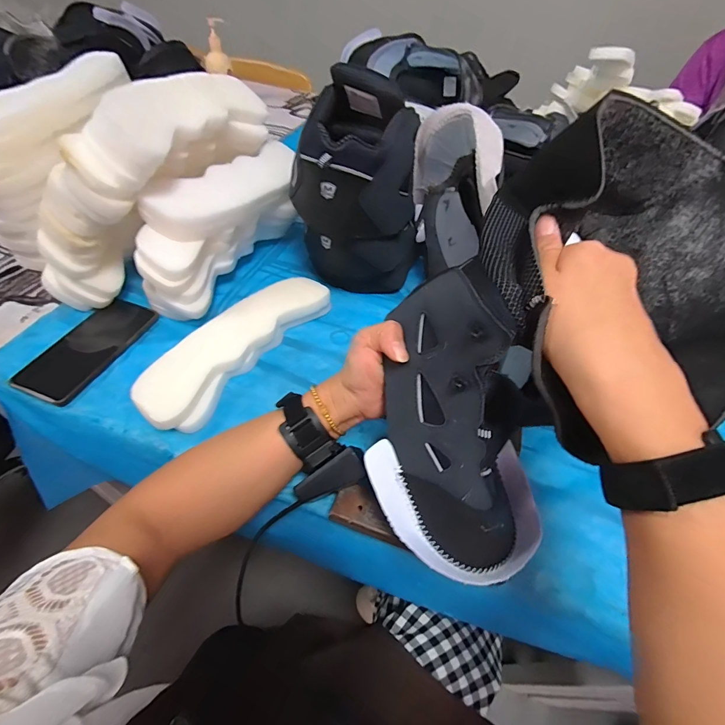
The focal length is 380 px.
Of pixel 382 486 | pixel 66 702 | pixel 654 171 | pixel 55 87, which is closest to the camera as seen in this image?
pixel 66 702

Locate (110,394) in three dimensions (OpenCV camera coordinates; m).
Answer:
(-0.296, 0.037, 0.447)

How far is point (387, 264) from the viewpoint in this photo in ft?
1.755

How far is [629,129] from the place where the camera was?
0.788 ft

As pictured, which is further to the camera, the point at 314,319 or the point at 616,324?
the point at 314,319

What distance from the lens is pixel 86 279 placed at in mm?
486

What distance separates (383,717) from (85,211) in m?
0.630

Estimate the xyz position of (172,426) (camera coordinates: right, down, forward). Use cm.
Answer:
(-19.9, 6.7, 39.8)

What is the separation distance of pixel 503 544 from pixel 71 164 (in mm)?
555

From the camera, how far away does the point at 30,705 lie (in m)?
0.169

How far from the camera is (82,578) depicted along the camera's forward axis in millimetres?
245

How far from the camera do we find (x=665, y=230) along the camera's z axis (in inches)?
9.58

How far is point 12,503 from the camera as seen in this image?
2.367 ft

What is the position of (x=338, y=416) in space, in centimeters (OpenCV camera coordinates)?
(-2.2, 5.0, 35.2)

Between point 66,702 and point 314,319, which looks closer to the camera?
point 66,702

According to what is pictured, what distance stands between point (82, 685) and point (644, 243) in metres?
0.405

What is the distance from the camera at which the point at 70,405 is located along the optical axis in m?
0.432

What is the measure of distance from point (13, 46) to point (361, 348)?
0.660m

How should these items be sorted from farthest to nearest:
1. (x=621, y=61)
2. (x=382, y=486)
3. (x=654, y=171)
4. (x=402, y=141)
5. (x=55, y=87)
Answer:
(x=621, y=61)
(x=55, y=87)
(x=402, y=141)
(x=382, y=486)
(x=654, y=171)

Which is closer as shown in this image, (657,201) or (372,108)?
(657,201)

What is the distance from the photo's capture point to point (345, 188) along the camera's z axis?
44.0 centimetres

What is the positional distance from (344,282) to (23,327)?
16.87 inches

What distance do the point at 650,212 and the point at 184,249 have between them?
450mm
